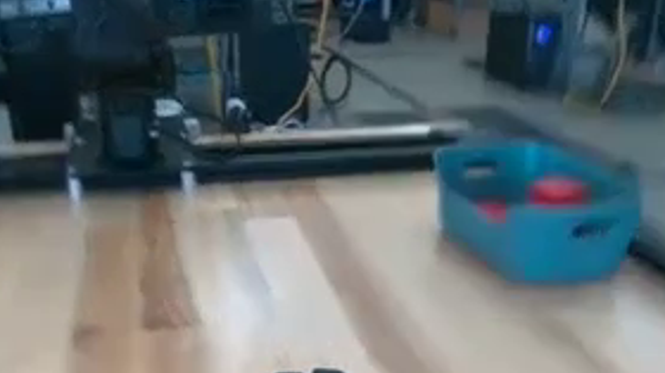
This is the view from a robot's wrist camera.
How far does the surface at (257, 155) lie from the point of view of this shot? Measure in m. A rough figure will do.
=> 0.79 m
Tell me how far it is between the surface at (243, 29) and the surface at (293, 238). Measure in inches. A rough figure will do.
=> 7 in
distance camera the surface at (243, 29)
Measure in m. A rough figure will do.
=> 0.59 m
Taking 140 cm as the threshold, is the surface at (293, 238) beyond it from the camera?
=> nope
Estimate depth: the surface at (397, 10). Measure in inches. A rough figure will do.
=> 167 in
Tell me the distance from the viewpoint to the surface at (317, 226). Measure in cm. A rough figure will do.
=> 65 cm
